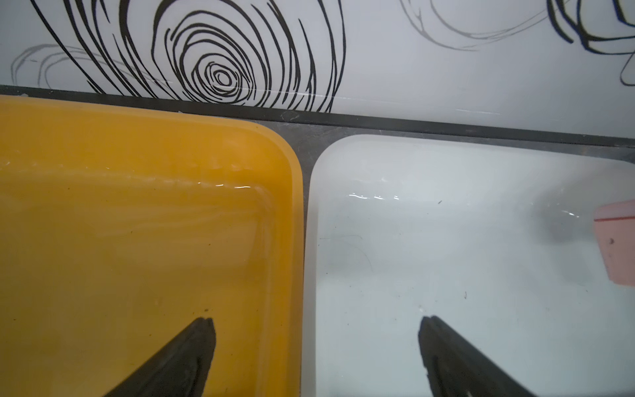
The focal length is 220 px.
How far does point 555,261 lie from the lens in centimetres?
23.5

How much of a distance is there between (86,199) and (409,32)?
36.1 cm

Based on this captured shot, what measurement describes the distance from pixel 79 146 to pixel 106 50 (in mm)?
135

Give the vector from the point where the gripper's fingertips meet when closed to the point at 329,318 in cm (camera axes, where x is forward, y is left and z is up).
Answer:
(9.3, -1.2, -4.4)

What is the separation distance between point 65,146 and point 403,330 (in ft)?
1.071

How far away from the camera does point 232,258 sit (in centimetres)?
19.8

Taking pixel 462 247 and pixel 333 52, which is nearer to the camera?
pixel 462 247

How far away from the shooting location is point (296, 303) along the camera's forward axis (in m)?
0.128

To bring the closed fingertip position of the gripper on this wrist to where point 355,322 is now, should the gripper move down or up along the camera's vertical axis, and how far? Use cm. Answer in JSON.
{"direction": "down", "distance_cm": 4.8}

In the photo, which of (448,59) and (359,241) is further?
(448,59)

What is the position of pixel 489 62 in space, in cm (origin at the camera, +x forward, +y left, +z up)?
(27.2, -21.4, 15.9)

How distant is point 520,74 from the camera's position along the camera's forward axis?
0.287m

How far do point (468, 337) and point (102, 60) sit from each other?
1.549 ft

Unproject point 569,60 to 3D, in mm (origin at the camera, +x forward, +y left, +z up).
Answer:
(272, -313, 161)

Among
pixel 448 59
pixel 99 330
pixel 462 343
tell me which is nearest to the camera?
pixel 462 343

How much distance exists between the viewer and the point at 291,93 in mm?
300

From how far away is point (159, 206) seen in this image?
208mm

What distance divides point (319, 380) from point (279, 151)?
16.8 centimetres

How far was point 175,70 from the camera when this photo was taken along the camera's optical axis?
271mm

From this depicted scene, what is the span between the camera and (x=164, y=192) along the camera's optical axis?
0.702 ft

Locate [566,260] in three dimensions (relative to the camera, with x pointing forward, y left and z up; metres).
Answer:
(0.238, -0.270, -0.060)

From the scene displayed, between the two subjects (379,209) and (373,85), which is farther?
(373,85)

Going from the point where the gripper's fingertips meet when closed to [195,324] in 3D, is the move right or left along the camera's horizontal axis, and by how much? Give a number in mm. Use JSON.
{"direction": "left", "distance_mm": 47}

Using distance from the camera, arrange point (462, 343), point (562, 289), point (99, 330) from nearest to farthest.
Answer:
1. point (462, 343)
2. point (99, 330)
3. point (562, 289)

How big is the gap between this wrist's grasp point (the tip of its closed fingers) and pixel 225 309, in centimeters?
11.8

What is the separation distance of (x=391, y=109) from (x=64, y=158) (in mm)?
369

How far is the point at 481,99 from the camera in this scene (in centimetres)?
31.5
